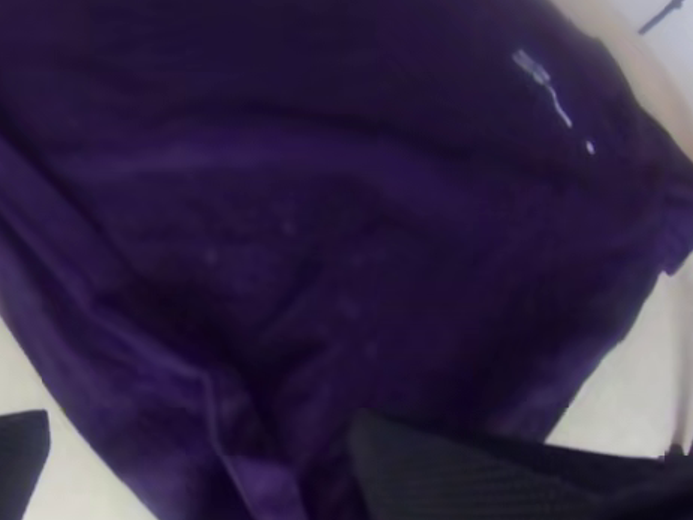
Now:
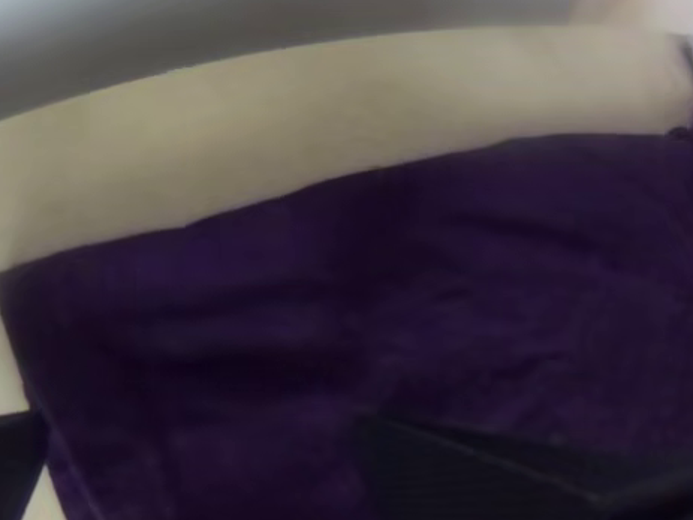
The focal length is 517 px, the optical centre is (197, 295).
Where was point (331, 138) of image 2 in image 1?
out of view
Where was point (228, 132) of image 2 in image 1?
out of view
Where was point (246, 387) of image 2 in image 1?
out of view
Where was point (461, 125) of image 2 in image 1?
out of view
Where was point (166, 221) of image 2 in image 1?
out of view
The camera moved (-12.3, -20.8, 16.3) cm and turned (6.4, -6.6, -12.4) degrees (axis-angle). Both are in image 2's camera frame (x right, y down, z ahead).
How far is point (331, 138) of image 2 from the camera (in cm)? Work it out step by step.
Match in image 1: out of view, so can't triangulate
Depth by eye ≈ 17.1 cm
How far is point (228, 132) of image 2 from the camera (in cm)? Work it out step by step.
Match in image 1: out of view, so can't triangulate
Depth by eye ≈ 16.4 cm
